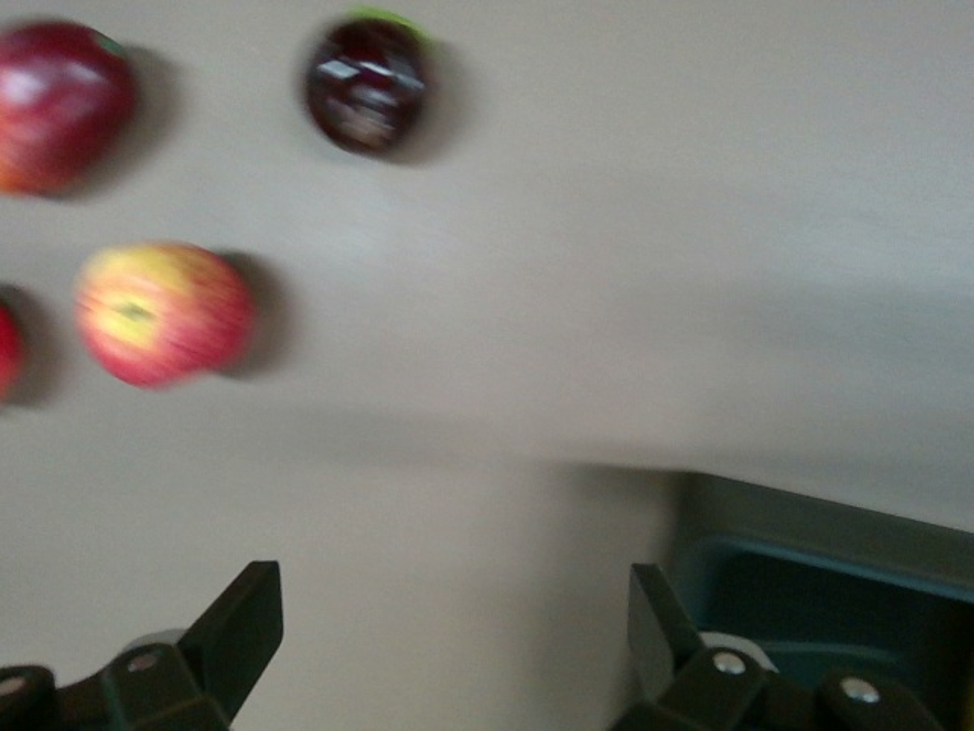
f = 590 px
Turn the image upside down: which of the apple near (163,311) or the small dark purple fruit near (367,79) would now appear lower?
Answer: the small dark purple fruit
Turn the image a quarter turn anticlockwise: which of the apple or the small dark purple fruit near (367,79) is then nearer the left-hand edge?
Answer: the small dark purple fruit
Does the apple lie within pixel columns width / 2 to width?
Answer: no
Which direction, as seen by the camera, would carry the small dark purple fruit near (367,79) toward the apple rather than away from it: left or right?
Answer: left
